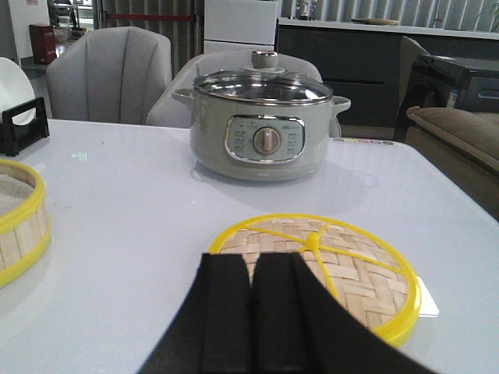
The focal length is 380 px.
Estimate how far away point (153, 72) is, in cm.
138.5
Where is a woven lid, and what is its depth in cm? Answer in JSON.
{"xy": [362, 272], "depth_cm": 37.8}
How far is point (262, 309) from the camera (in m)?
0.092
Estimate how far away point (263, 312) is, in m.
0.091
